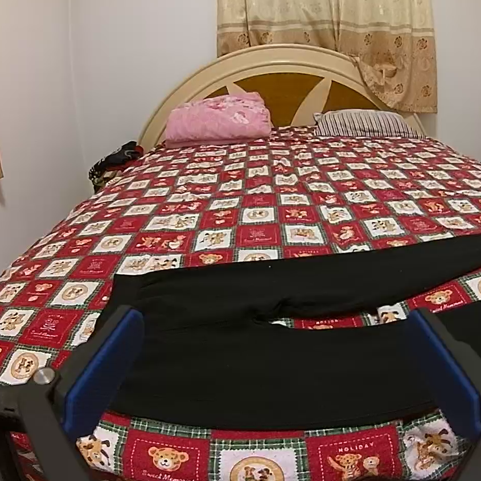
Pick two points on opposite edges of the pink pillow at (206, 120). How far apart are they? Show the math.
Real size ≈ 56.1 cm
Edge pixels: (166, 125), (269, 114)
Size in pixels = sqrt((269 - 166)^2 + (125 - 114)^2) = 104 px
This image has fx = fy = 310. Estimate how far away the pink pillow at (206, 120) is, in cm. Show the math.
Distance from the camera = focal length * real size / size in pixels = 310 * 56.1 / 104 = 167.2 cm
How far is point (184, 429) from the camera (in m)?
0.26
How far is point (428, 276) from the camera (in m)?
0.44
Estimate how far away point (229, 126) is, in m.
1.56
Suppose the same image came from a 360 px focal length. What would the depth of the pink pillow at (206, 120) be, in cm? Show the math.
Distance from the camera = focal length * real size / size in pixels = 360 * 56.1 / 104 = 194.2 cm
